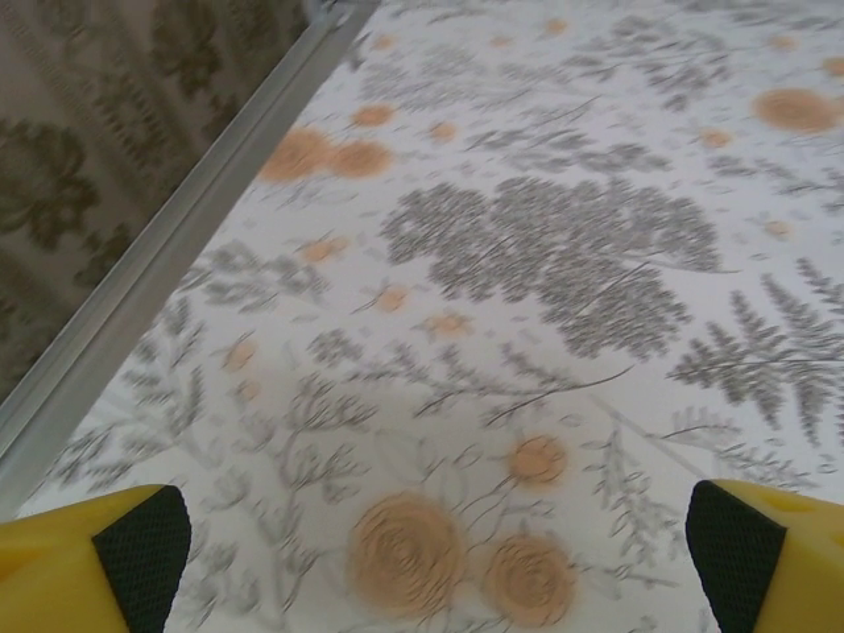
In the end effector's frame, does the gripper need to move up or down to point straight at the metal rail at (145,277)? It's down in the gripper's frame.
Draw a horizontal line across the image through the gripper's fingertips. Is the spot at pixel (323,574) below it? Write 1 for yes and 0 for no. 1.
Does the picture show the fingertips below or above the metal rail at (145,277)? In the picture, the fingertips are below the metal rail at (145,277).
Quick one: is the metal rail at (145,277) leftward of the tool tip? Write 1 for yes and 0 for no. 1
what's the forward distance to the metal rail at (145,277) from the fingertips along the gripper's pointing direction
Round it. Around 0.18 meters to go.
